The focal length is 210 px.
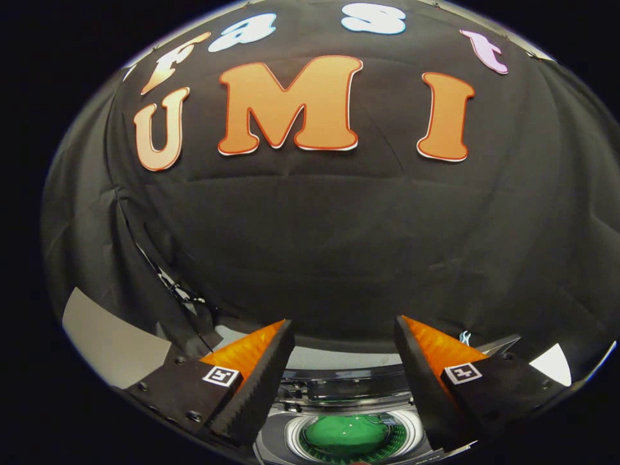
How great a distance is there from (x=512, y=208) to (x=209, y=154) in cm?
100.8

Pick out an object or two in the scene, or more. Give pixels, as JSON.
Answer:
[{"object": "pale grey flat panel", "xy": [110, 342]}, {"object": "thin dark cable", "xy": [175, 287]}]

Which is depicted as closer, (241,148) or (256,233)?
(241,148)

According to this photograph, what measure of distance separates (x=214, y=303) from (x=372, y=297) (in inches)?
34.14

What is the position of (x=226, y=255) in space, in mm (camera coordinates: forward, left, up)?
(713, 309, -92)

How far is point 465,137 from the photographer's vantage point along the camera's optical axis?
403mm

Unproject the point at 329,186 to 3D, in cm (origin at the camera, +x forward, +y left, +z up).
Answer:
(53.3, -4.9, 13.9)

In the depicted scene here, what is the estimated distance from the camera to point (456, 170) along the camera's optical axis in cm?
45.9

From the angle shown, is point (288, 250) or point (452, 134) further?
point (288, 250)

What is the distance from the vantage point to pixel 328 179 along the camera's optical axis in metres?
0.52

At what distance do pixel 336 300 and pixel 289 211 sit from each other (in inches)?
17.36

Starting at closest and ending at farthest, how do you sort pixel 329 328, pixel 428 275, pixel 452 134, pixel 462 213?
pixel 452 134
pixel 462 213
pixel 428 275
pixel 329 328

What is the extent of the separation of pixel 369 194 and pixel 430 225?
0.750ft

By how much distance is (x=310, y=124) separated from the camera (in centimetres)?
44.5

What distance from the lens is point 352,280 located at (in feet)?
2.29

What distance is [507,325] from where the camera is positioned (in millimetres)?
586

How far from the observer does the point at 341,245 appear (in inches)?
24.57

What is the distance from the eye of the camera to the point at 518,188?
421 millimetres
